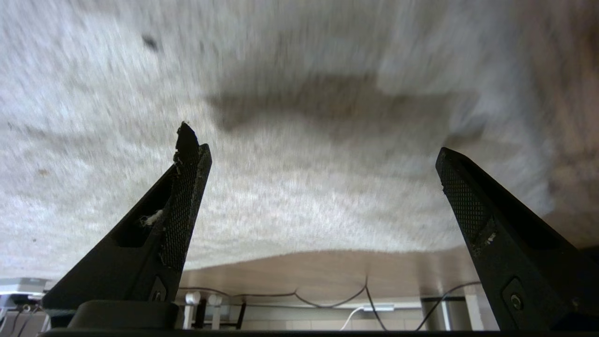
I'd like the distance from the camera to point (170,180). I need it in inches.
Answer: The depth is 4.0 in.
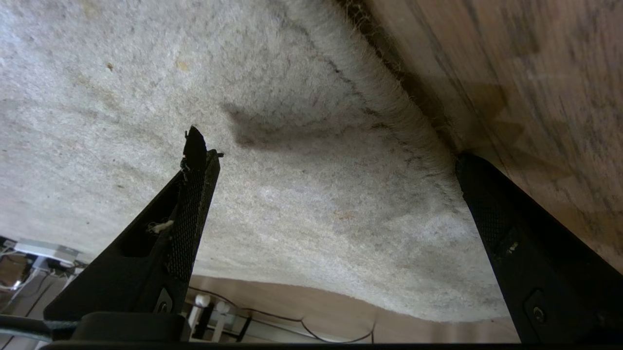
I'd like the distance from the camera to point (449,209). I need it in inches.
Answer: The depth is 5.7 in.
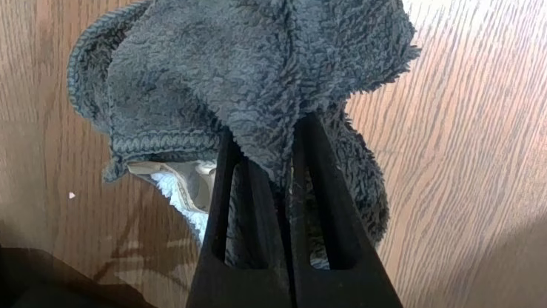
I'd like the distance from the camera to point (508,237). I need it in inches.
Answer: The depth is 21.3 in.
